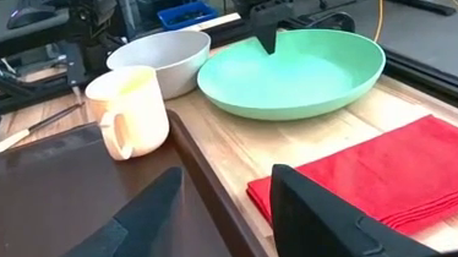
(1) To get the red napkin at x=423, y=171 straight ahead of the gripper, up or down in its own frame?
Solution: down
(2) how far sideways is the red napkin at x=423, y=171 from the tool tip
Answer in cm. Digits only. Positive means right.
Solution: 20.1
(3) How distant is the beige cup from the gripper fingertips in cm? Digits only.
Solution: 35.1
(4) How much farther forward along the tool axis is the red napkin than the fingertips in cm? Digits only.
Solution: 22.0
